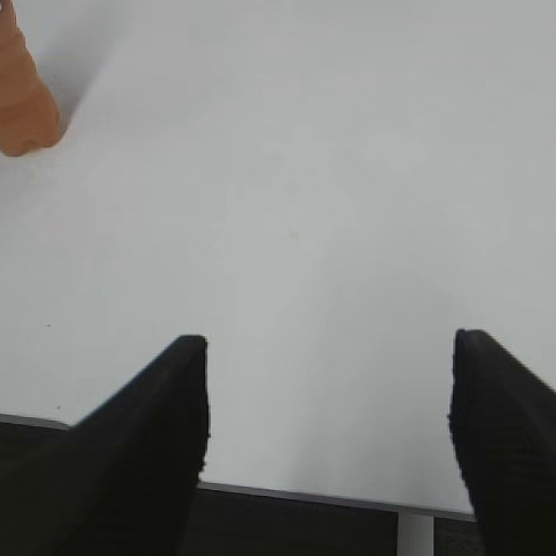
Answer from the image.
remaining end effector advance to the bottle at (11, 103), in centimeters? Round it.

About 35 cm, forward only.

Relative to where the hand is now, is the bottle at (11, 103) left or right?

Going by the photo, left.

